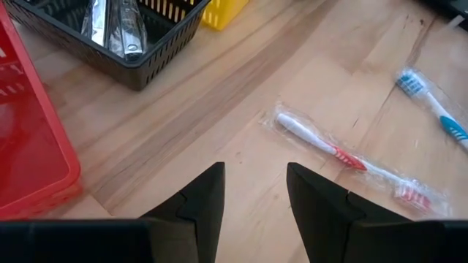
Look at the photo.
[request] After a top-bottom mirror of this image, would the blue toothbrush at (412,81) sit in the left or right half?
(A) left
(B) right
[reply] (B) right
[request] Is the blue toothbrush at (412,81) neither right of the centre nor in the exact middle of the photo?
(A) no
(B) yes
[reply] (A) no
